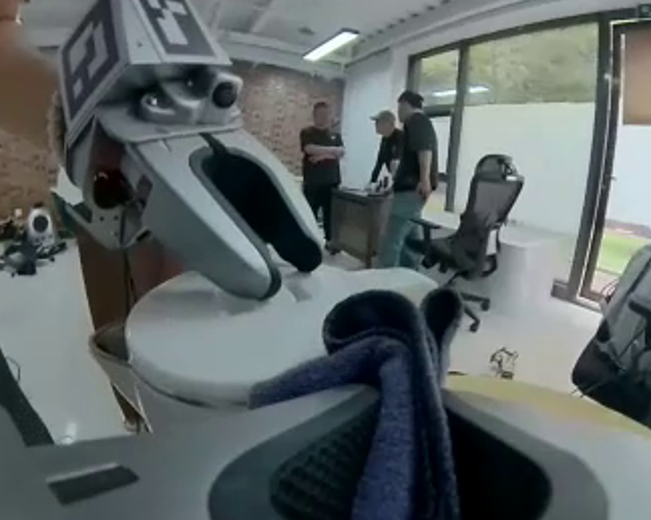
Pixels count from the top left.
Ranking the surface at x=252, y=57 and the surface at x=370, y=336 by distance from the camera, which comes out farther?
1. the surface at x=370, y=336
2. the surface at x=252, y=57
2. the surface at x=252, y=57

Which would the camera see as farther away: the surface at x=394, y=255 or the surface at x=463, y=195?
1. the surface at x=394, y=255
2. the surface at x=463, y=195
2. the surface at x=463, y=195

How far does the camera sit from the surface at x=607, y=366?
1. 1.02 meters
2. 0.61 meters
2. 0.61 meters

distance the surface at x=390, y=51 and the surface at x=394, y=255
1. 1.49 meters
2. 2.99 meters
2. 2.99 meters

